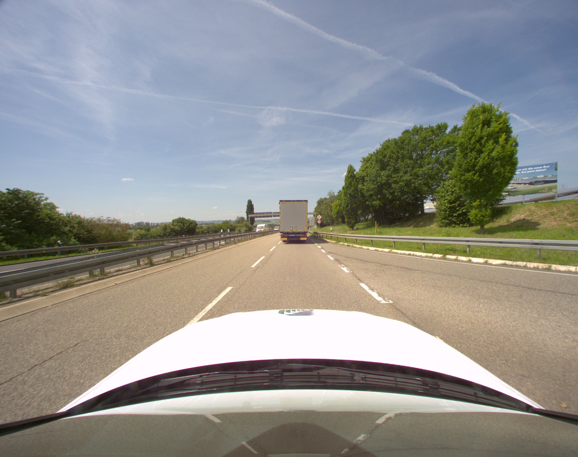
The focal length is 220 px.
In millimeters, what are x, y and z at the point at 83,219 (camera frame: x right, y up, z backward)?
(-22181, 801, -22894)

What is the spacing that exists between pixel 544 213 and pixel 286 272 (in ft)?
58.9

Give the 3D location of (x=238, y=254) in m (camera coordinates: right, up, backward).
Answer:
(-3.19, -1.58, -12.70)

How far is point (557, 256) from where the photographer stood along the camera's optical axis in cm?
749

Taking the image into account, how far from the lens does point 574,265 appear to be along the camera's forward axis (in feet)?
21.6

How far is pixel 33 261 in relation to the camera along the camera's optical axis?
14.6 meters

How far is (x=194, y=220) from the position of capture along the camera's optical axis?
59349 mm

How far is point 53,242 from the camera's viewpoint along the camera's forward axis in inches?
700

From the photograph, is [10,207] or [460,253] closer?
[460,253]

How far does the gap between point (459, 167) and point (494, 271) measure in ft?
29.8

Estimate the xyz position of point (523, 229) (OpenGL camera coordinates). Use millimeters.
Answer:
(13853, -108, -12977)

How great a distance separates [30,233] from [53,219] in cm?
179

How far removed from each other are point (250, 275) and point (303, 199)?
12952mm

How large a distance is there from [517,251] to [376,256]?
6.15 m

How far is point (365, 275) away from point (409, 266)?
2.29 m

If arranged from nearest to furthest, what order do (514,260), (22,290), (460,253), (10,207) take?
(22,290) → (514,260) → (460,253) → (10,207)

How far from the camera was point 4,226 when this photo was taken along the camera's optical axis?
50.2 ft

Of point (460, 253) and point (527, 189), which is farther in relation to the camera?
point (527, 189)

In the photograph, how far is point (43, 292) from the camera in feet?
16.3

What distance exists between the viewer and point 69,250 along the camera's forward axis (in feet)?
56.8

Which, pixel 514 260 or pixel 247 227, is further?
pixel 247 227

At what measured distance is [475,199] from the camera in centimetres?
1311

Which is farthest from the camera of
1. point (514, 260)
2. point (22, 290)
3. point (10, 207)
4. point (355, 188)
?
point (355, 188)
